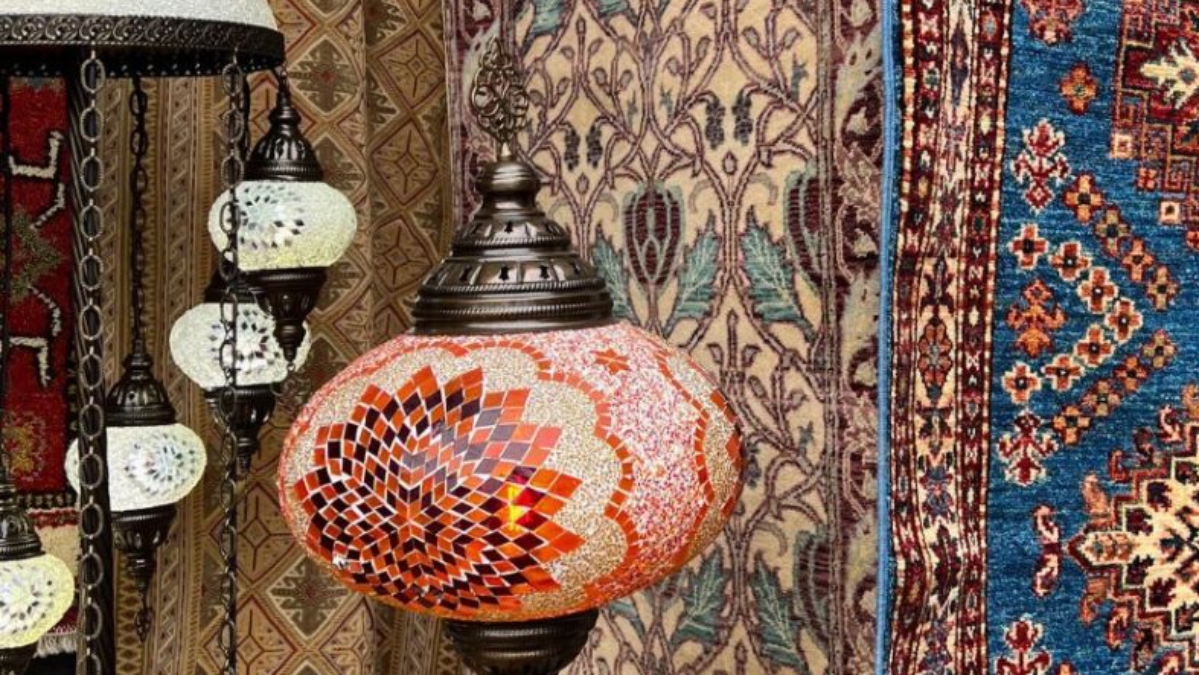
Is the ornate lamp finial at x=509, y=238 set back farther from the camera than the white mosaic pendant globe at x=147, y=467? Yes or no?
no
What's the depth of the orange mosaic lamp globe at x=512, y=471 in this frame? Use feet. Number only.
5.7
Distance, the ornate lamp finial at x=509, y=238 to the orange mosaic lamp globe at x=512, y=471? Use feet. Number only.
0.8
Estimate the distance that separates the surface at x=535, y=648 and the white mosaic pendant globe at x=147, y=467. Use feet. Number only.
2.2
Compute the depth of the surface at x=965, y=555 in camera coordinates. Use feet. Number only.
6.7
How far does the surface at x=581, y=78 lie from the point of view of this shot? Use feet. Number only.
8.1
Find the depth of the surface at x=692, y=122. Use feet. Number only.
7.5
